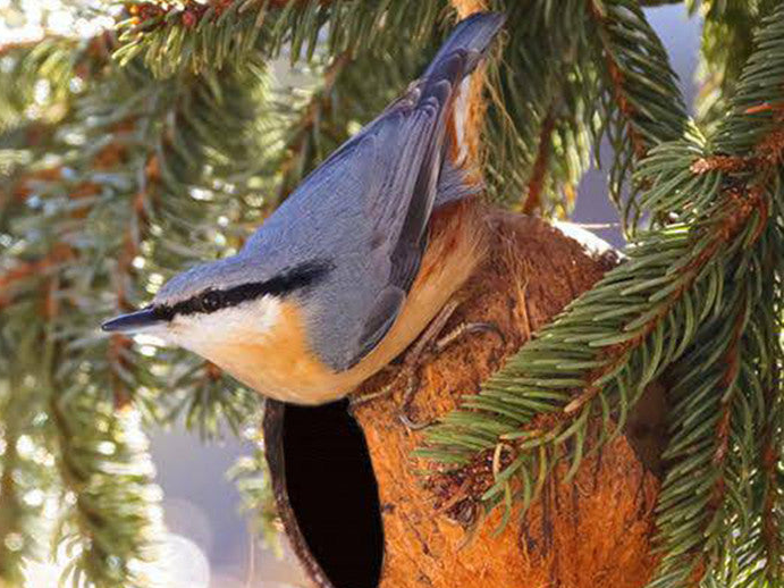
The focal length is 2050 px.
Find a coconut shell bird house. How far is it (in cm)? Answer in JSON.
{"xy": [435, 520], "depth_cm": 49.4}
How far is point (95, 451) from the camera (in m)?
0.622
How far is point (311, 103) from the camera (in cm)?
59.6
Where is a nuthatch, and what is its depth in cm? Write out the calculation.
Pixel: (342, 251)
Opposite edges: (226, 370), (502, 16)
Apparent span = sqrt((502 - 226)**2 + (370 - 16)**2) = 449 px
Physical span ~ 11.3 cm
Depth = focal length * physical span / apparent span = 2050 * 11.3 / 449 = 51.6 cm
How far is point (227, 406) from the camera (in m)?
0.602
